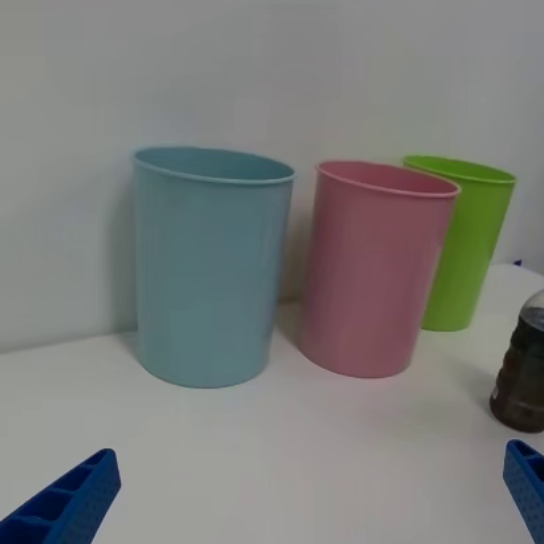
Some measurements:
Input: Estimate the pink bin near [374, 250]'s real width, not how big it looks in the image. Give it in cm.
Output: I'd say 13.3 centimetres.
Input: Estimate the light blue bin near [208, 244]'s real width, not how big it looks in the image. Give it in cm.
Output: I'd say 13.2 centimetres.
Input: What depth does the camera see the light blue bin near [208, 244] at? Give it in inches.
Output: I'd say 17.4 inches.
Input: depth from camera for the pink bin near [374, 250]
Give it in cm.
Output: Roughly 50.2 centimetres from the viewpoint.
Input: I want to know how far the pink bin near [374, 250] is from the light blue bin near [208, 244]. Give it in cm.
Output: About 15.9 centimetres apart.
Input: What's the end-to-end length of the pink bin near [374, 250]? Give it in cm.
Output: close to 24.8 centimetres
